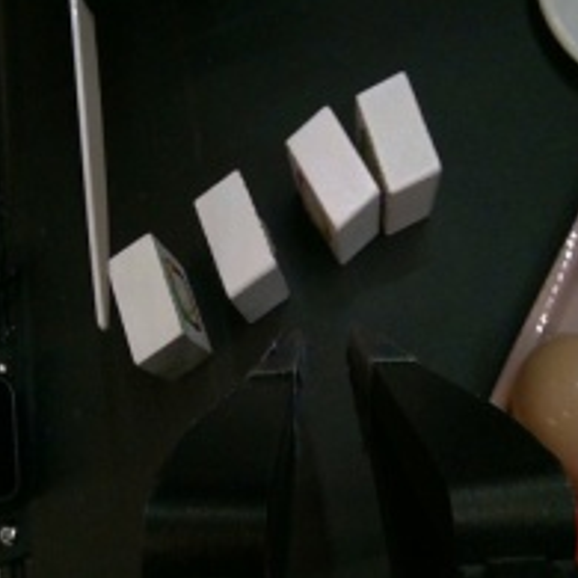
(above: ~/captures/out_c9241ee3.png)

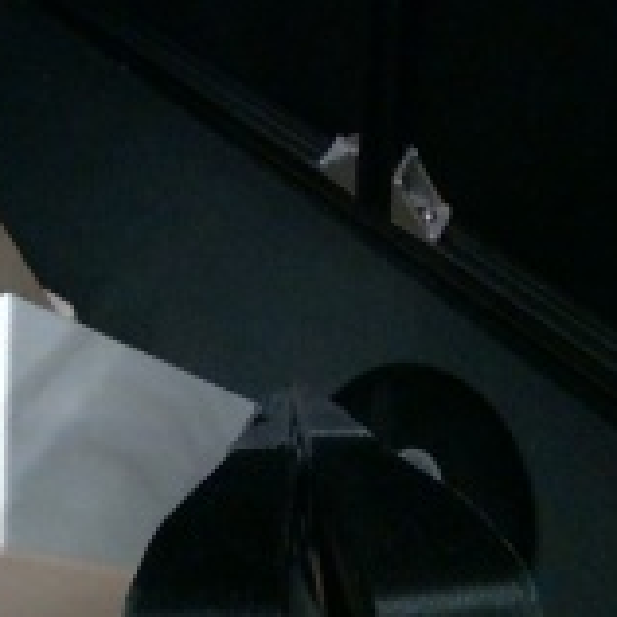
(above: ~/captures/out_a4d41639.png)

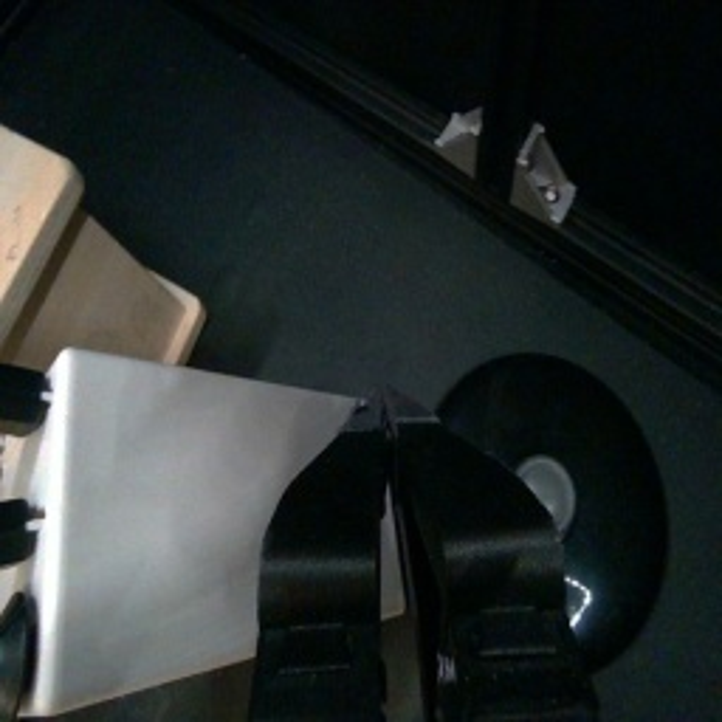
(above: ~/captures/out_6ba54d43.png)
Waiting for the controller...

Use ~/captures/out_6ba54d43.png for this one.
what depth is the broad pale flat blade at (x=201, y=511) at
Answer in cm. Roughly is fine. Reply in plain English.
From the lens, the broad pale flat blade at (x=201, y=511) is about 14 cm away.
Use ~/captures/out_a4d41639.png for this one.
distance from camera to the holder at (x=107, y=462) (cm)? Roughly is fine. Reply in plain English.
From the lens, the holder at (x=107, y=462) is about 21 cm away.
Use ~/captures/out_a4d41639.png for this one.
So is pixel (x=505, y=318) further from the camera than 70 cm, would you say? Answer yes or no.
no
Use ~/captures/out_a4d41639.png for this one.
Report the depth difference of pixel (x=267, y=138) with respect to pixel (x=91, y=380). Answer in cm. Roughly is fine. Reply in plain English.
Along the optical axis, pixel (x=267, y=138) is offset behind pixel (x=91, y=380) by 16 cm.
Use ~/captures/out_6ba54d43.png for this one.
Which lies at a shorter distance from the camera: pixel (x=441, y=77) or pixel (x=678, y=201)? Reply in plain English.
The nearer to the camera, of pixel (x=441, y=77) and pixel (x=678, y=201), is pixel (x=678, y=201).
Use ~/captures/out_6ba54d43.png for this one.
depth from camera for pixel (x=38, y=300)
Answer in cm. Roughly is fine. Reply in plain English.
From where the picture was taken, pixel (x=38, y=300) is about 18 cm away.
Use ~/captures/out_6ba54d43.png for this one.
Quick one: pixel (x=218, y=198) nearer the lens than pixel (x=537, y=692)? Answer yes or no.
no
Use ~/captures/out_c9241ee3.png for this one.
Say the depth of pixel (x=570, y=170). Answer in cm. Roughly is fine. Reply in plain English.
Seen from the camera, pixel (x=570, y=170) lies at a depth of 25 cm.
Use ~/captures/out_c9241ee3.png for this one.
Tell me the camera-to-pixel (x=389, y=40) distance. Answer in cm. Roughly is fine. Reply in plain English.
Along the camera's viewing axis, pixel (x=389, y=40) is 29 cm out.
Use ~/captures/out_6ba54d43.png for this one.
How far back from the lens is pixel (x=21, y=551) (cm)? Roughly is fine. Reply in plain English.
The estimated depth of pixel (x=21, y=551) from the camera is 11 cm.
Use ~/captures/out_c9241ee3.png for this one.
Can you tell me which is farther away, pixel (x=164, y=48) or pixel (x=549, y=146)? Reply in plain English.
Between pixel (x=164, y=48) and pixel (x=549, y=146), the more distant from the lens is pixel (x=164, y=48).
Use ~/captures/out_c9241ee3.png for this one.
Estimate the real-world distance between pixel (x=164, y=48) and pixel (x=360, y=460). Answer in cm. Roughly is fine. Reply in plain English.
The distance of pixel (x=164, y=48) from pixel (x=360, y=460) is about 24 cm.
